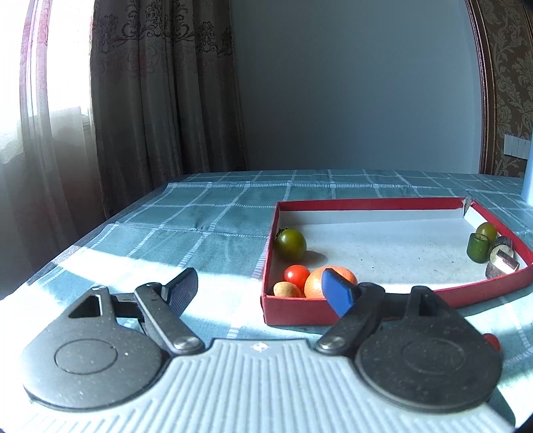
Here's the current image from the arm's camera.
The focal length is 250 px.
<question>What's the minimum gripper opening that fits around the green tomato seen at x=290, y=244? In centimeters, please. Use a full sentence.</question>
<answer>From the image, the width of the green tomato seen at x=290, y=244 is estimated at 3.5 cm.</answer>
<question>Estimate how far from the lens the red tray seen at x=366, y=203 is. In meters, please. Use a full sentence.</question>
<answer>Along the camera's viewing axis, the red tray seen at x=366, y=203 is 0.324 m out.</answer>
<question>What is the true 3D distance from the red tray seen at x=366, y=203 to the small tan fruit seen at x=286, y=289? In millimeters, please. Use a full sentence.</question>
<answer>The straight-line distance between the red tray seen at x=366, y=203 and the small tan fruit seen at x=286, y=289 is 202 mm.</answer>
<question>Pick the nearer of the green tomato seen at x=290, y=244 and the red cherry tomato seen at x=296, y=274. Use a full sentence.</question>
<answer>Of the green tomato seen at x=290, y=244 and the red cherry tomato seen at x=296, y=274, the lower depth value goes to the red cherry tomato.</answer>
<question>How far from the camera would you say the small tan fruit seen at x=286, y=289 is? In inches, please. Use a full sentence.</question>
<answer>The range from the camera to the small tan fruit seen at x=286, y=289 is 7.3 in.</answer>
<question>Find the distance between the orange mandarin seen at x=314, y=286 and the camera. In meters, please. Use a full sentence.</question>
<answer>The orange mandarin seen at x=314, y=286 appears at a camera distance of 0.183 m.</answer>
